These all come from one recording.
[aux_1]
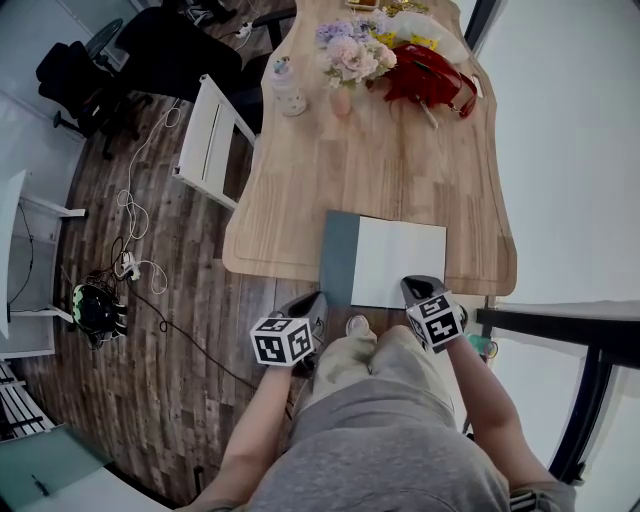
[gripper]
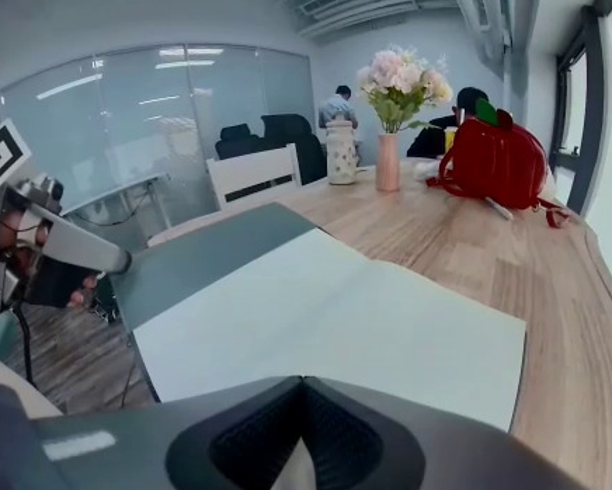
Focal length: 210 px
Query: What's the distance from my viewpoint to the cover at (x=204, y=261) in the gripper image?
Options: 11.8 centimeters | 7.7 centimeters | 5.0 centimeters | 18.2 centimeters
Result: 18.2 centimeters
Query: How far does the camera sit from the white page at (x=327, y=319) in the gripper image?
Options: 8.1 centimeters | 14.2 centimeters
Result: 14.2 centimeters
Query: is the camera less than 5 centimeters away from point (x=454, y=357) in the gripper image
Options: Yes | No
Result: No
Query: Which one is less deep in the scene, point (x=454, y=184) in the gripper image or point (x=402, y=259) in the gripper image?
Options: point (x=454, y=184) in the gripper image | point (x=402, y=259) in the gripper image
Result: point (x=402, y=259) in the gripper image
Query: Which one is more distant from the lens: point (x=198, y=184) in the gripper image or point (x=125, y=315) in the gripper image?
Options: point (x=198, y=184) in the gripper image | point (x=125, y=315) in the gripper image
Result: point (x=198, y=184) in the gripper image
